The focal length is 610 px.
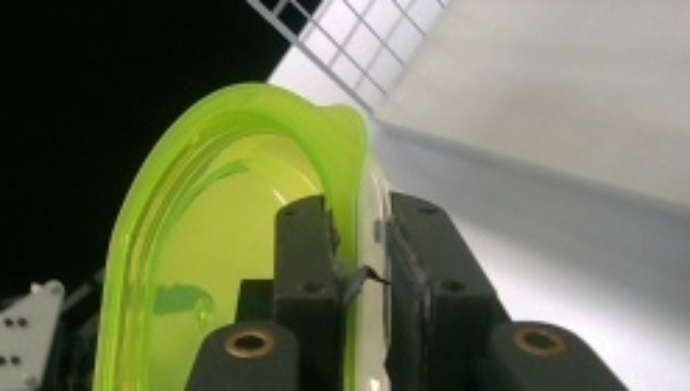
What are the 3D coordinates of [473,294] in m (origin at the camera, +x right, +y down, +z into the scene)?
(0.016, 0.013, 0.079)

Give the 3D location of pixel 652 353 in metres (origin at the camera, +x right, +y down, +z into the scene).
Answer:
(0.118, 0.061, 0.241)

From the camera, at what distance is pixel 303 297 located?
0.079m

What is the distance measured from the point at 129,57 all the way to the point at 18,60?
0.194 meters

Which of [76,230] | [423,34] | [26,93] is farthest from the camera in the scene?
[76,230]

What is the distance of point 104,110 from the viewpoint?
1136 millimetres

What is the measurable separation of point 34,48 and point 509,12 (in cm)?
94.4

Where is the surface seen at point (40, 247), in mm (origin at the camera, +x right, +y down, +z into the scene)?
(-599, 102, 1151)

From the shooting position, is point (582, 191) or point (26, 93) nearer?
point (582, 191)

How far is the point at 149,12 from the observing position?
1123 millimetres

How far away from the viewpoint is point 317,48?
0.553 m

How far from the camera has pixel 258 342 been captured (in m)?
0.073

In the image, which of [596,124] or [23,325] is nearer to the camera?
[596,124]

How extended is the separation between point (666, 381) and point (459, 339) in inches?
7.62

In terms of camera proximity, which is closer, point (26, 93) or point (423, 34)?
point (423, 34)

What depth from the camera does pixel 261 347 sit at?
7.1 cm

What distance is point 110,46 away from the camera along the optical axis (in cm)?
110.7

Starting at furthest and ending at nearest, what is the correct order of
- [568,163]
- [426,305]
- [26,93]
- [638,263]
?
[26,93]
[568,163]
[638,263]
[426,305]

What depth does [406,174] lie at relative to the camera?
15.32 inches

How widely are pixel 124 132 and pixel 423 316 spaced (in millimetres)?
1178

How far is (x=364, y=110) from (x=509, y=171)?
0.152 m

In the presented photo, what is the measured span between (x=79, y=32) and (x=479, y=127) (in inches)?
37.49

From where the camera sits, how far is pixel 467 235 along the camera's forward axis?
1.084 ft
